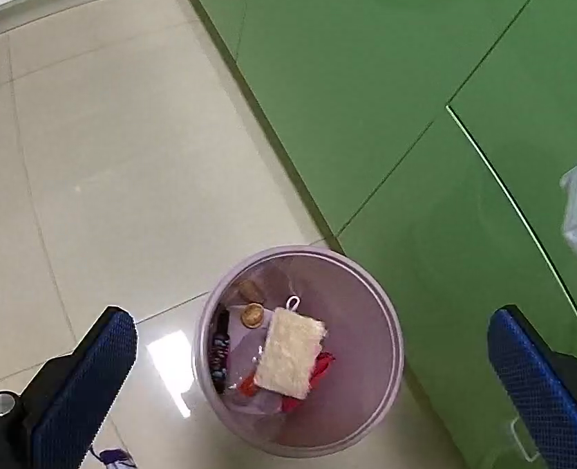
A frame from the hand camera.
Estimate depth: the bin at pixel (x=377, y=314).
Answer:
approximately 45.4 cm
What's the depth to point (x=240, y=466)?
Answer:
approximately 59.9 cm
Using depth, how far is the bin at pixel (x=377, y=314) from point (x=385, y=443)?
Answer:
approximately 34.0 cm
How far would I have to move to get from point (x=182, y=447) to point (x=379, y=342) in a straight line?
Answer:
approximately 36.9 cm
How far from the camera would you say point (x=182, y=447) is?
Answer:
approximately 59.3 cm
So how far away from us is point (x=520, y=181) in this picture?
Answer:
approximately 32.2 cm
